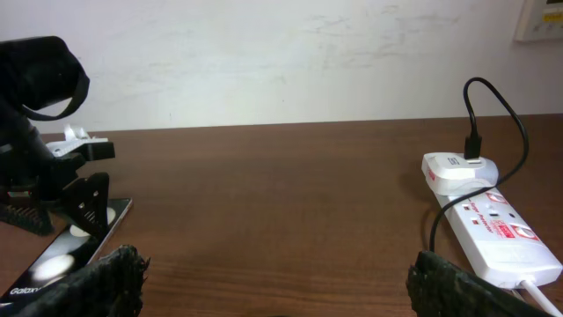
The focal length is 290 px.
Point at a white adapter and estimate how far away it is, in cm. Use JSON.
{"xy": [458, 175], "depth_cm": 31.7}
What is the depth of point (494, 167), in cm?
32.6
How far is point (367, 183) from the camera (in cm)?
41.1
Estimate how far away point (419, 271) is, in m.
0.09
